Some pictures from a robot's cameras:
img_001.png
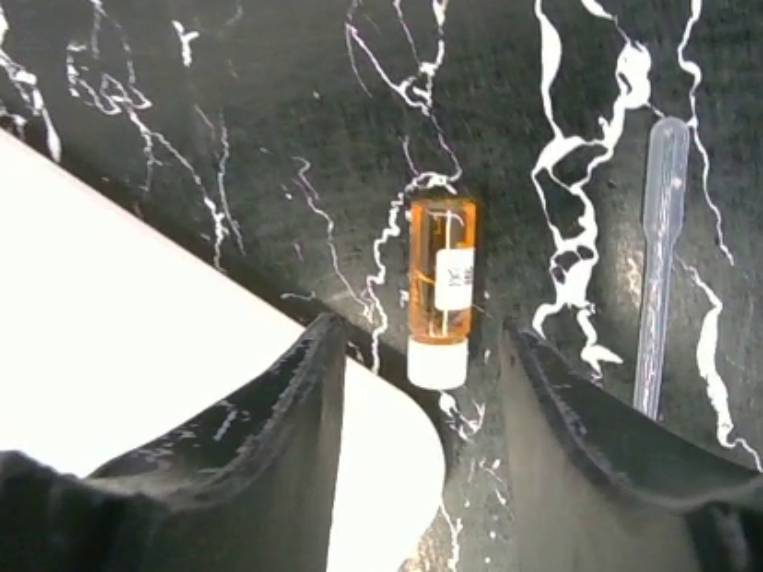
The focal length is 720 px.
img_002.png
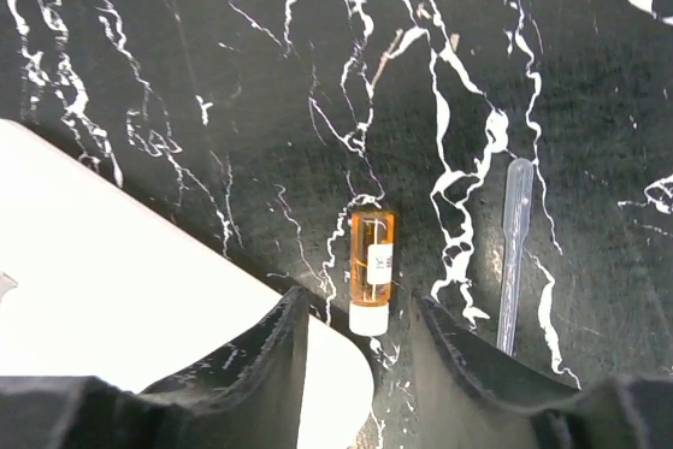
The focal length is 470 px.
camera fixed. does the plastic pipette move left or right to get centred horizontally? left
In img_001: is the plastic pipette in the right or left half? right
